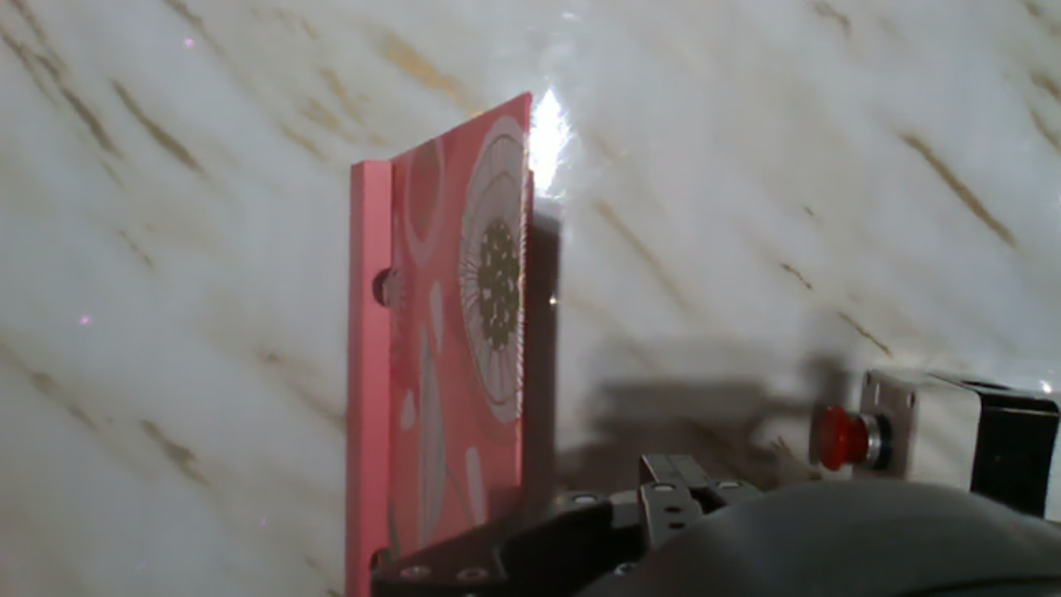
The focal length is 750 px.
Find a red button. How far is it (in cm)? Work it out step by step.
Location: (841, 428)
Opposite edges: (841, 408), (844, 462)
Apparent size = sqrt((844 - 841)^2 + (462 - 408)^2) = 54 px
Real size: about 2.8 cm
Distance from the camera = focal length * real size / apparent size = 750 * 2.8 / 54 = 38.9 cm
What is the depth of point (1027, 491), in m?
0.366
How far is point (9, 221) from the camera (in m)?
0.441
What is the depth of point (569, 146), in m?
0.430
